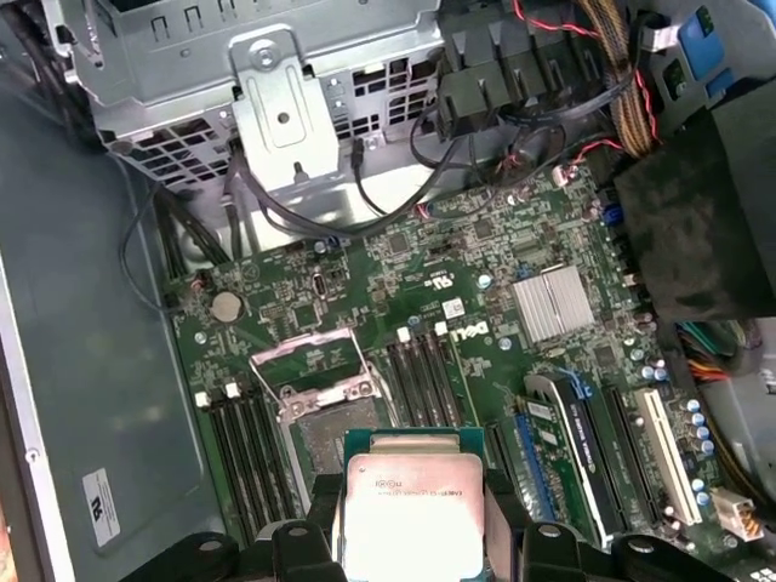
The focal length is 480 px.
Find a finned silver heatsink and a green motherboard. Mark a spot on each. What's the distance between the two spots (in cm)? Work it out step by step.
Finned silver heatsink: at (553, 303), depth ≈ 31.4 cm
Green motherboard: at (421, 324), depth ≈ 31.3 cm
Difference across the image ≈ 8.7 cm
Depth difference = 31.4 - 31.3 = 0.1 cm
Distance = √(difference across the image² + depth difference²) = √(8.7² + 0.1²) = 8.7 cm
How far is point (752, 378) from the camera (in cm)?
27.1
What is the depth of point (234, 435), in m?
0.313
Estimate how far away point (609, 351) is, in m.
0.320
